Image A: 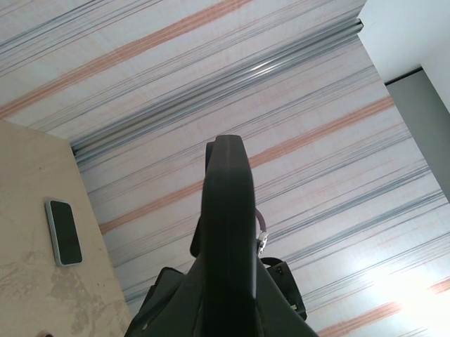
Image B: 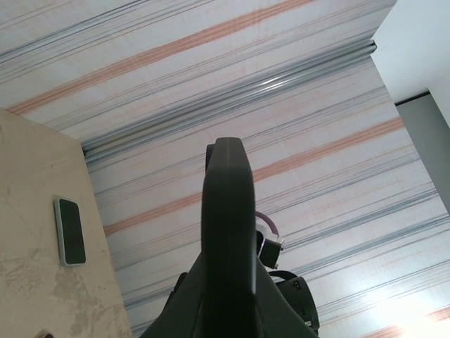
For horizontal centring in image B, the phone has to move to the right.
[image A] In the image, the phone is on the left.
